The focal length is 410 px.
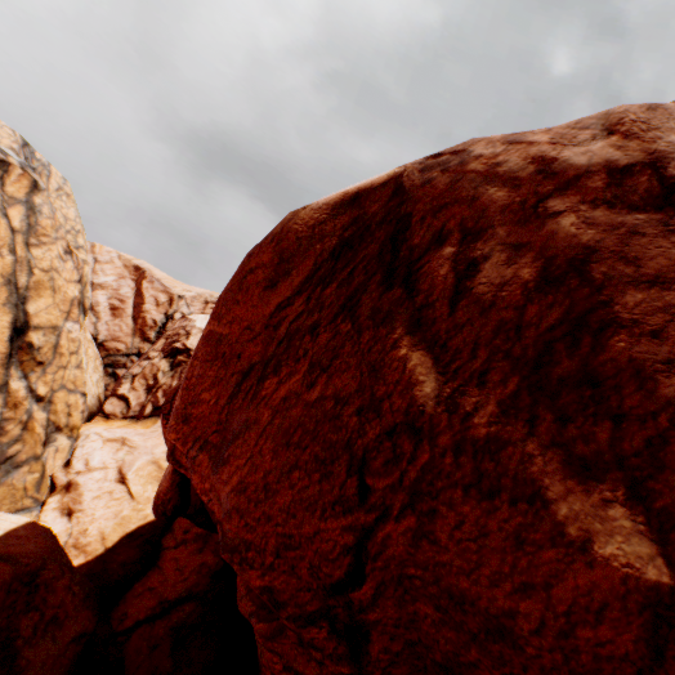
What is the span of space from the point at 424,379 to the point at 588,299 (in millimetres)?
1825

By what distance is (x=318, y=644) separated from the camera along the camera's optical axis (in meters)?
5.29

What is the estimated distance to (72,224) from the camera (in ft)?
87.0

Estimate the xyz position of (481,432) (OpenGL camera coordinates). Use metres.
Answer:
(1.42, -0.94, -4.05)

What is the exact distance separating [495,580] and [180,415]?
20.9 ft

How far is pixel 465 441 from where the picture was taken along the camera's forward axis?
4089mm

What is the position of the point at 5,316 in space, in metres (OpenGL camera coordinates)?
(-15.63, 0.99, -19.52)

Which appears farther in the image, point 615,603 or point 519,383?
point 519,383

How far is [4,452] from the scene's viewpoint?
65.5ft

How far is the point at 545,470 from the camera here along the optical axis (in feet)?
11.9

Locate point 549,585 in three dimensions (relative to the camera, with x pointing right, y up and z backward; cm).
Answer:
(174, -203, -333)

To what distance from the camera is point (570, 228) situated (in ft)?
15.1

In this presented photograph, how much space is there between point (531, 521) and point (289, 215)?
5346 millimetres

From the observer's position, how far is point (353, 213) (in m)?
6.51

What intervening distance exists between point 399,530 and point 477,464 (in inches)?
45.7

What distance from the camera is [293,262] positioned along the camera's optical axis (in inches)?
257

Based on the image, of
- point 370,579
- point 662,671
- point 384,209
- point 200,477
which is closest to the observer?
point 662,671

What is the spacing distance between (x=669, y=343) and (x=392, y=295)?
2827 millimetres

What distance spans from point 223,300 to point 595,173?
564cm

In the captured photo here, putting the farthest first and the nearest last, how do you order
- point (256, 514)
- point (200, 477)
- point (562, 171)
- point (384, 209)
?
point (200, 477) > point (384, 209) > point (256, 514) > point (562, 171)

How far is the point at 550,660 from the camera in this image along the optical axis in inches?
129

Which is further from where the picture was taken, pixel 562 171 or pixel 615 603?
pixel 562 171

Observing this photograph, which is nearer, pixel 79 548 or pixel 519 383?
pixel 519 383
